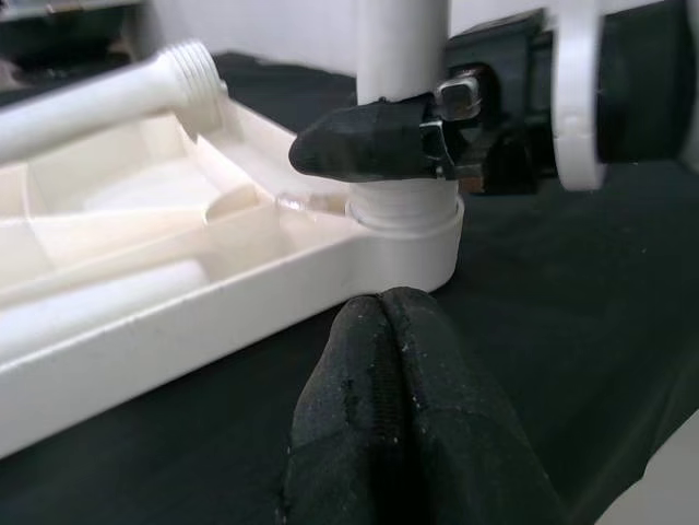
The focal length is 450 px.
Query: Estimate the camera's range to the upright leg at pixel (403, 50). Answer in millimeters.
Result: 147 mm.
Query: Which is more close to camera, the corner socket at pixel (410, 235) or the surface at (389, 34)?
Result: The surface at (389, 34).
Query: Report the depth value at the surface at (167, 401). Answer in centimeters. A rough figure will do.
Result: 18 cm.
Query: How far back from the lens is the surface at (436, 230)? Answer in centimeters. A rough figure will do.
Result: 20 cm.
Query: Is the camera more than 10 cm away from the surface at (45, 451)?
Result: Yes.
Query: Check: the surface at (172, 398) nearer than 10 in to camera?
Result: Yes.
